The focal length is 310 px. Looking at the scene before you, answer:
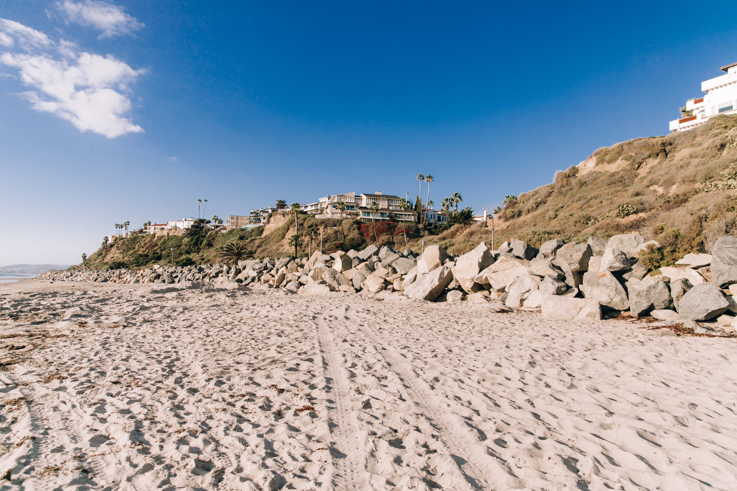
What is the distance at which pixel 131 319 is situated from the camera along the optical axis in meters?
9.42

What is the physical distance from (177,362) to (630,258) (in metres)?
13.0

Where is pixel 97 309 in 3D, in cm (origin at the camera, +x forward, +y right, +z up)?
(1105, -955, -227)

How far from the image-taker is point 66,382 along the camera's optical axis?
15.0 feet

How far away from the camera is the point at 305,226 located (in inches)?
2420

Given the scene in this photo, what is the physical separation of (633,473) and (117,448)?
474 cm

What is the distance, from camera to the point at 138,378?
4840 mm

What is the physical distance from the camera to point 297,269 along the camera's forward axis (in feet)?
71.1

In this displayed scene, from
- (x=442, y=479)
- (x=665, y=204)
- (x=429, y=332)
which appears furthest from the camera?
(x=665, y=204)

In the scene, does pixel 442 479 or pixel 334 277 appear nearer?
pixel 442 479

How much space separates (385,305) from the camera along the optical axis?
12062 mm

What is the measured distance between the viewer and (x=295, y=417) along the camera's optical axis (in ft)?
12.2

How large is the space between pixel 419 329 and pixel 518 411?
180 inches

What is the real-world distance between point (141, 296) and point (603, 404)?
18.2m

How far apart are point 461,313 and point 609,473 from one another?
782 centimetres

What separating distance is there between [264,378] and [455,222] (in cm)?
5690

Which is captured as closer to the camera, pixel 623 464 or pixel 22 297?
pixel 623 464

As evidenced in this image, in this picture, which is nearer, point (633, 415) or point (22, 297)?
point (633, 415)

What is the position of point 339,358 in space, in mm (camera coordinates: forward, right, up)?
(5883, -551, -2132)

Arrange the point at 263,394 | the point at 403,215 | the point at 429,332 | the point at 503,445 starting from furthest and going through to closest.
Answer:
1. the point at 403,215
2. the point at 429,332
3. the point at 263,394
4. the point at 503,445

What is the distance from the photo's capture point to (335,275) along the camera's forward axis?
1659 cm

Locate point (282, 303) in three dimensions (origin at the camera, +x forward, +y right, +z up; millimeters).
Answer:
(12750, -3498, -2364)

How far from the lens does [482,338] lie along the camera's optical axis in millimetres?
7266
